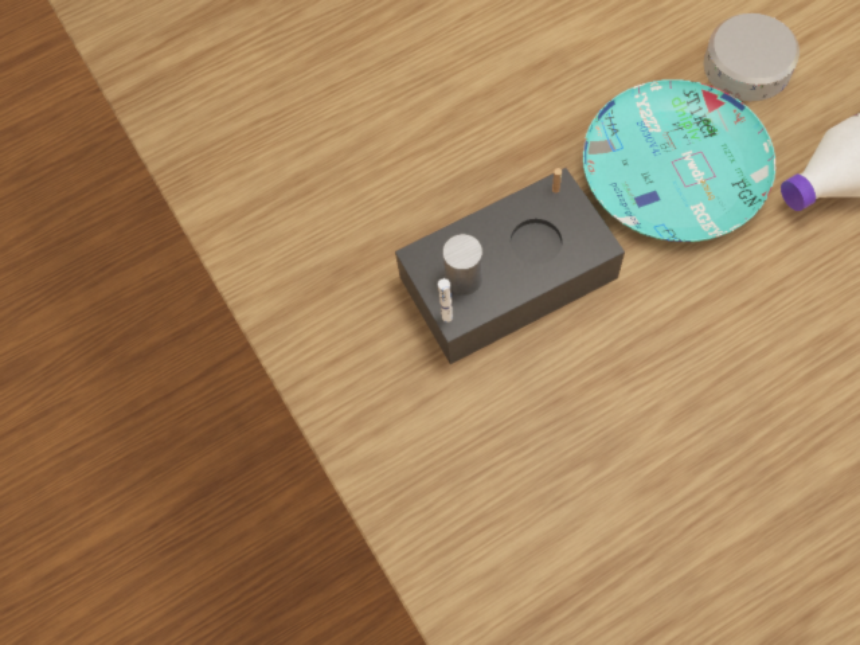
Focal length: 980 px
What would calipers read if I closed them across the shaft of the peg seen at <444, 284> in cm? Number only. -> 0.9
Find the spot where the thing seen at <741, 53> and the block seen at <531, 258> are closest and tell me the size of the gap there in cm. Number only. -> 19.2
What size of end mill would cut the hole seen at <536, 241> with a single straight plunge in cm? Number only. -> 4.5
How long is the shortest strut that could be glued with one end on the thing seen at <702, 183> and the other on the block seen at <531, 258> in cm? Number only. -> 1.9
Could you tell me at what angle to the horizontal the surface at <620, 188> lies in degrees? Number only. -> 1
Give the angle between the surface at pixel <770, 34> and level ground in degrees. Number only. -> 0
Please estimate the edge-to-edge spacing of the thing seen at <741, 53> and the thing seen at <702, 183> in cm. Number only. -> 1.0
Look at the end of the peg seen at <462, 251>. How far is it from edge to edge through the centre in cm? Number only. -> 3.1
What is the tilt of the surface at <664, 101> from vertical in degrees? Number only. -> 63
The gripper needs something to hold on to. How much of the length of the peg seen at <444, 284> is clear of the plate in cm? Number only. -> 6.3
